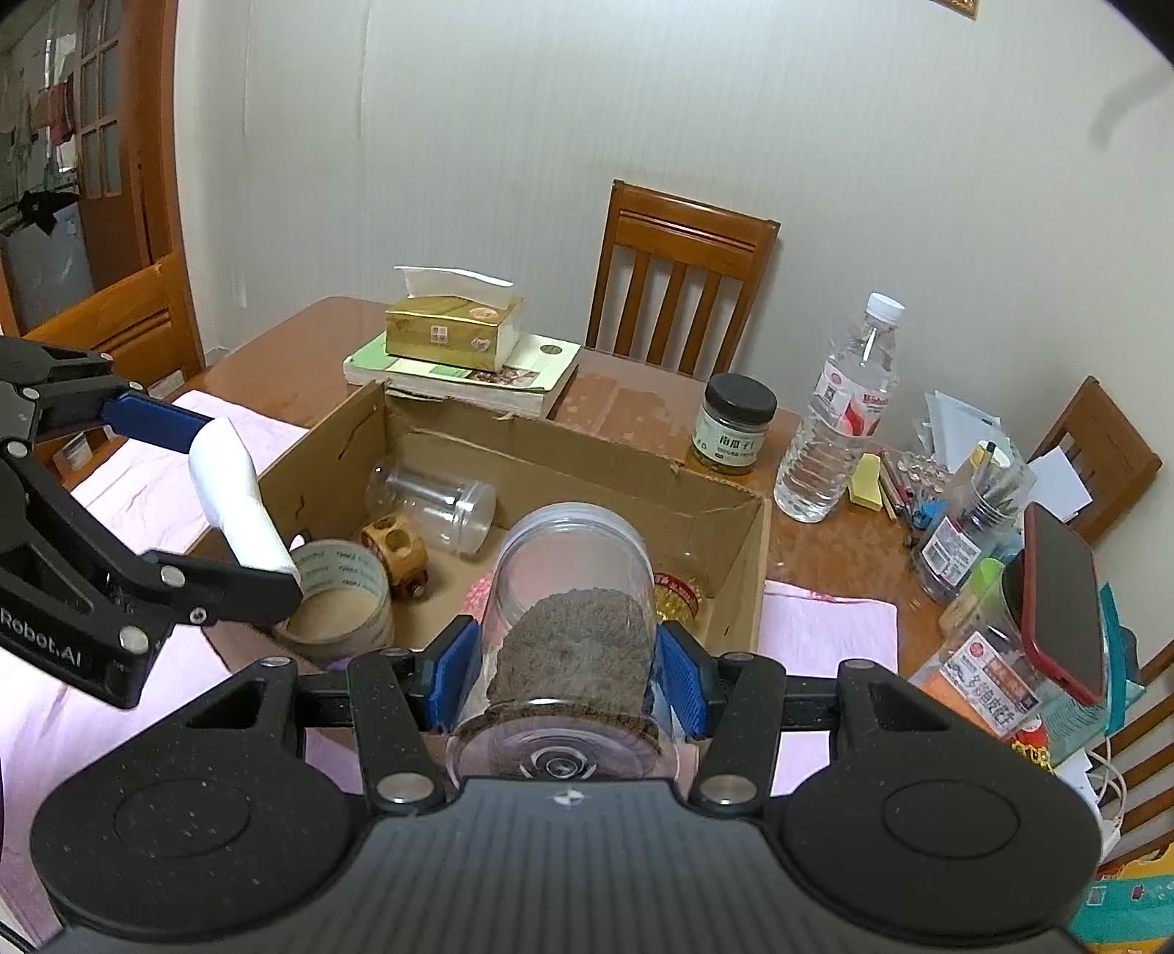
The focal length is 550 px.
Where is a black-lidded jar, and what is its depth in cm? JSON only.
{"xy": [739, 405], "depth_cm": 48.3}
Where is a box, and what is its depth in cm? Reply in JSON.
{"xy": [446, 329], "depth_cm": 54.5}
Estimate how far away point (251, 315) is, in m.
1.732
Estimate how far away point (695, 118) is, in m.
0.949
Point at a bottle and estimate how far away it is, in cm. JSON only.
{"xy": [850, 398], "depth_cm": 40.3}
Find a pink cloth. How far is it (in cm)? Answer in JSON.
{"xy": [808, 630], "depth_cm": 39.1}
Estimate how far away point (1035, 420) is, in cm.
101.8
